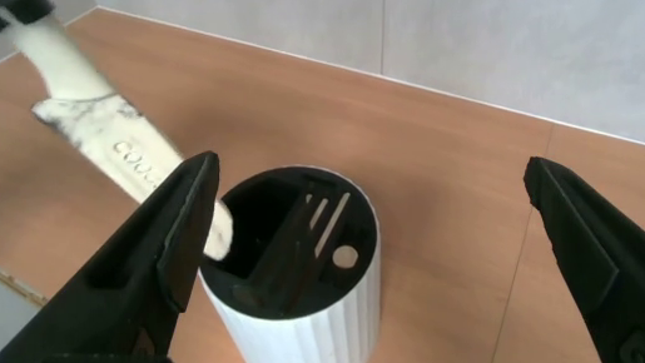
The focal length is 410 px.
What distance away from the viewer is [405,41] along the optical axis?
26.54 inches

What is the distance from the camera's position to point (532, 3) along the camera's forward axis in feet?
1.736

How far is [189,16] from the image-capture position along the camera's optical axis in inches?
35.74

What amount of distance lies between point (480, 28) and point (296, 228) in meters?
0.450

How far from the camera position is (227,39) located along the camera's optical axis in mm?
900

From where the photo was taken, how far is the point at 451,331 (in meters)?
0.460

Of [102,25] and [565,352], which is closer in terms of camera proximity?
[565,352]

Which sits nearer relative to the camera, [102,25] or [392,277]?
[392,277]

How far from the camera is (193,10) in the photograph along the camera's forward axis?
88.7 cm

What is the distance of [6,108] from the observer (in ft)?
2.802

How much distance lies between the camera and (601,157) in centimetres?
59.6

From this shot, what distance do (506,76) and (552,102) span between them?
0.266 ft

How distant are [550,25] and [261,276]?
0.512 metres

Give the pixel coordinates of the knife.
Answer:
[115, 140]

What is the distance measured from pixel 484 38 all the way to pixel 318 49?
0.314 m

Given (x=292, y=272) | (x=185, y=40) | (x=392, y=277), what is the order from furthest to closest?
(x=185, y=40) → (x=392, y=277) → (x=292, y=272)

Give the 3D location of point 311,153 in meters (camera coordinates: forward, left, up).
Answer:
(0.687, 0.018, 0.047)

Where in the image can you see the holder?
(298, 303)

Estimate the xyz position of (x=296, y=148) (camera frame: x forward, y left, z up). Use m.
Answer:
(0.700, 0.043, 0.057)
